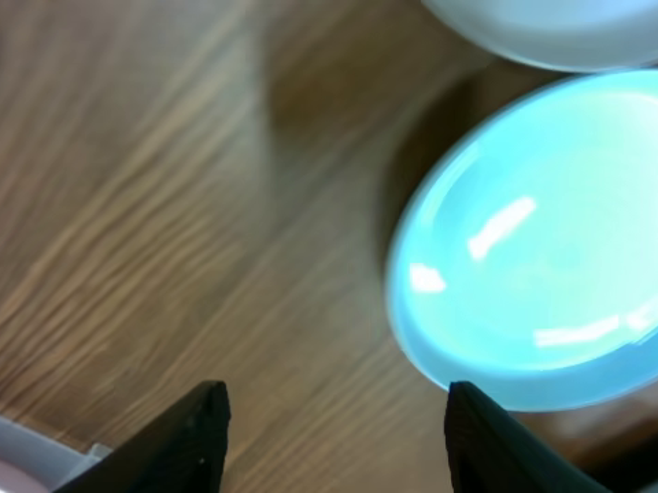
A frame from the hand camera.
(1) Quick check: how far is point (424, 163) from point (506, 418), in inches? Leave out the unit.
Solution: 5.7
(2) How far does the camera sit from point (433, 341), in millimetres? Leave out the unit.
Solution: 247
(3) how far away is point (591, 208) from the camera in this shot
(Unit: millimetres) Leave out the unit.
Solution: 217
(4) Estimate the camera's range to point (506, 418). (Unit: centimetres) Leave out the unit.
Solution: 7.5
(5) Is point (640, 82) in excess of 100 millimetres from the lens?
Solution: Yes.
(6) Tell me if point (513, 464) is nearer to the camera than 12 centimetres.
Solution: Yes.
